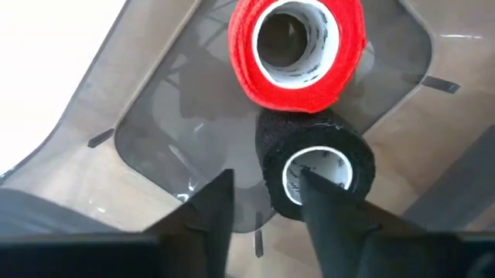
(1) Does the ray from the fingers go within 4 cm of the red roll at (298, 50)?
[a] Yes [b] No
Solution: b
(2) What is the depth gap between the gripper fingertips and the red roll at (298, 50), along the approach direction only?
[a] 9.1 cm [b] 5.1 cm [c] 2.9 cm
Solution: b
